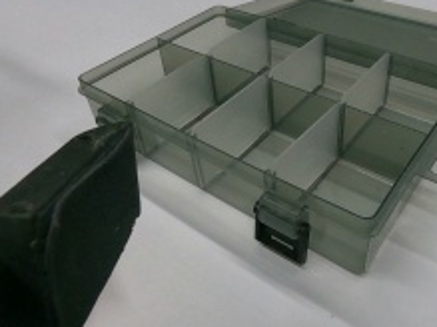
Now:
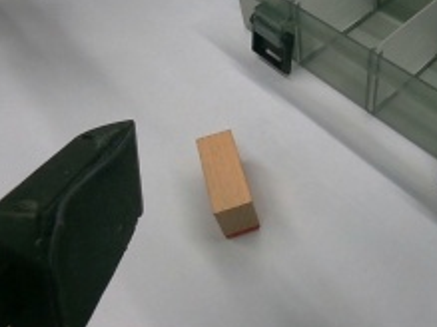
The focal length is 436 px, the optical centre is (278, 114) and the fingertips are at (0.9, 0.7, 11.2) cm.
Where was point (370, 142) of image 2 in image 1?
[200, 214]
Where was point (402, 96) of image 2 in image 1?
[228, 173]
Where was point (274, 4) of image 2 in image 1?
[113, 106]
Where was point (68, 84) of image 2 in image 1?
out of view
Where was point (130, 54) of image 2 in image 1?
out of view
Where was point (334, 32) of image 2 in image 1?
[160, 123]
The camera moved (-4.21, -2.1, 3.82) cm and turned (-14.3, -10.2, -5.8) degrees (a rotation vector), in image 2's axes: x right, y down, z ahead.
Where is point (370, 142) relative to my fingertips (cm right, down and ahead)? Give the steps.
Same point in image 1: (200, 214)
Lens distortion: small
With the camera's turn undone = (200, 214) rotated by (14.3, 10.2, 5.8) degrees = (276, 99)
Parallax in x = 276 - 370 = -94 px
Pixels from centre = 276 - 278 = -2 px
Depth = (focal length * move right - pixels from centre * move ahead) / parallax = (436 * (-4.21) - (-2) * 3.82) / (-94) = (-1835.56 - (-7.64)) / (-94) = -1827.92 / (-94) = 19.4 cm
Right of the camera = (x - centre x) * depth / focal length = (370 - 278) * 19.4 / 436 = 4.1 cm
Down from the camera = (y - centre y) * depth / focal length = (142 - 114) * 19.4 / 436 = 1.2 cm
From the fingertips = (right, down, depth) - fingertips = (4.1, 1.2, 19.4) - (0.9, 0.7, 11.2) = (3.2, 0.5, 8.2) cm
Would the fingertips close on that exact spot? no
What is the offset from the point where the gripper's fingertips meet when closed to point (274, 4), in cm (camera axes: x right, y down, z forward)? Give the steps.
Same point in image 1: (113, 106)
Lens distortion: small
With the camera's turn undone = (113, 106) rotated by (14.3, 10.2, 5.8) degrees = (200, -15)
Parallax in x = 200 - 274 = -74 px
Pixels from centre = 200 - 278 = -78 px
Depth = (focal length * move right - pixels from centre * move ahead) / parallax = (436 * (-4.21) - (-78) * 3.82) / (-74) = (-1835.56 - (-297.96)) / (-74) = -1537.6 / (-74) = 20.8 cm
Right of the camera = (x - centre x) * depth / focal length = (274 - 278) * 20.8 / 436 = -0.2 cm
Down from the camera = (y - centre y) * depth / focal length = (4 - 114) * 20.8 / 436 = -5.2 cm
From the fingertips = (right, down, depth) - fingertips = (-0.2, -5.2, 20.8) - (0.9, 0.7, 11.2) = (-1.1, -5.9, 9.6) cm
Would the fingertips close on that exact spot? no
